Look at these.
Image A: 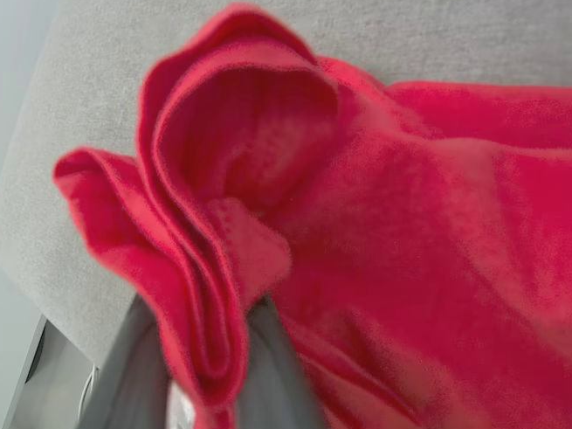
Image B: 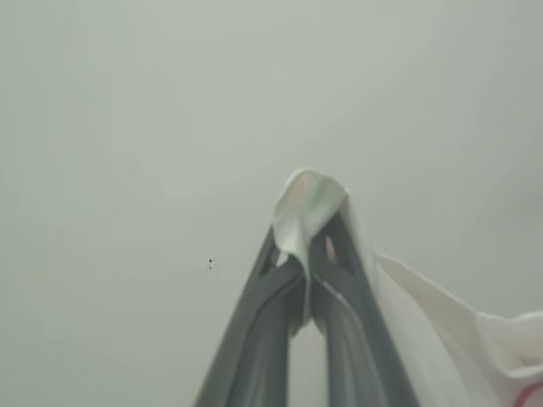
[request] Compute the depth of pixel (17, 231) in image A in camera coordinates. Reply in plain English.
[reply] From where the picture was taken, pixel (17, 231) in image A is about 38.6 cm away.
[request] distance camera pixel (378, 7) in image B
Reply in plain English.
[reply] The distance between the camera and pixel (378, 7) in image B comes out to 74.5 cm.
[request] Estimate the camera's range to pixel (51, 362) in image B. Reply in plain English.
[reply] From the look of it, pixel (51, 362) in image B is 56.6 cm from the camera.
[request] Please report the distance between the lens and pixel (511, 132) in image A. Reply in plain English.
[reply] The camera is separated from pixel (511, 132) in image A by 14.0 cm.
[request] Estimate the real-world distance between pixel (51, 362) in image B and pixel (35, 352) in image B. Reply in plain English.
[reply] Measured in 3D, the distance from pixel (51, 362) in image B to pixel (35, 352) in image B is 2.4 cm.
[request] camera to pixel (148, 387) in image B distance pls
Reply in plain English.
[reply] The range from the camera to pixel (148, 387) in image B is 58.1 cm.
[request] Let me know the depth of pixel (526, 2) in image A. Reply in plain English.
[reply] In camera coordinates, pixel (526, 2) in image A has a depth of 15.4 cm.
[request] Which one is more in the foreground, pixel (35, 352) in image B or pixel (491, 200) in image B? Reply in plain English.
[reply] Comparing pixel (35, 352) in image B and pixel (491, 200) in image B, the smaller distance from the camera belongs to pixel (35, 352) in image B.
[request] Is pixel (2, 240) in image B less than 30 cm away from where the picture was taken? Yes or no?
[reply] no
